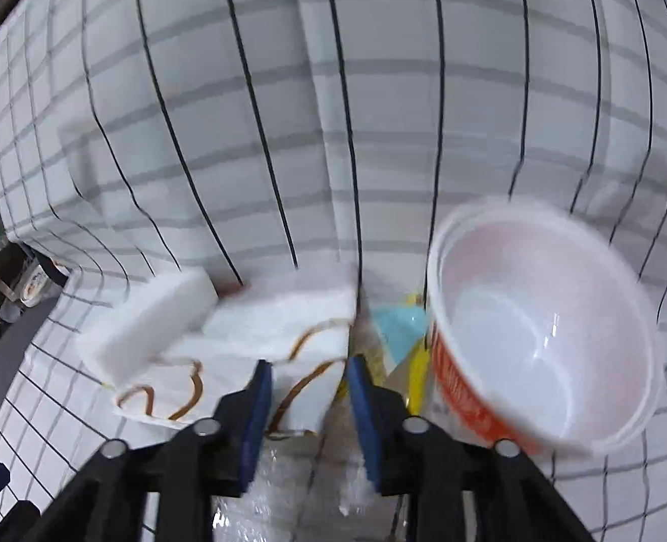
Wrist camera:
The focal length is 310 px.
Input: Where in the image do you see the orange-and-white bowl, and how far from the camera (in inches)? Answer in JSON.
Output: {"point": [535, 336], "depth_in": 7.2}
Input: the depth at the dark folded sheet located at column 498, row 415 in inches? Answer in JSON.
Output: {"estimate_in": null}
Input: From the camera's point of view, which is nearer: the surface at column 231, row 306 or the white foam block? Answer in JSON.
Output: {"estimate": "white foam block"}
